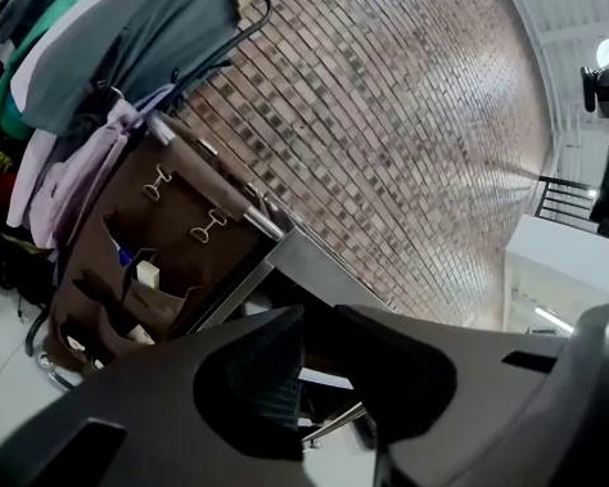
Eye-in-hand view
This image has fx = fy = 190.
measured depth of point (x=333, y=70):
23.6 in
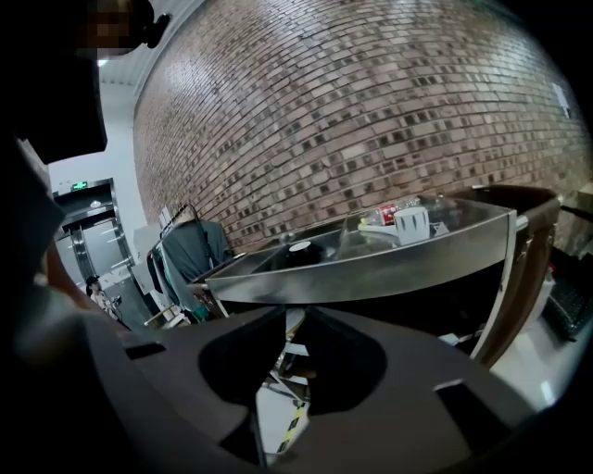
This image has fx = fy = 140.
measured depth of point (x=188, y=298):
26.8 in
